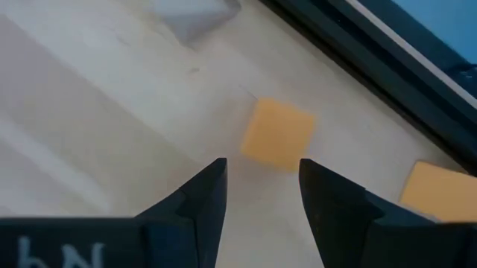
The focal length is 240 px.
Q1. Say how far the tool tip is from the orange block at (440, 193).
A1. 11.3 cm.

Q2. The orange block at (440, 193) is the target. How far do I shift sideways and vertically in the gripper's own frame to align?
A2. 10.8 cm right, 2.7 cm down.

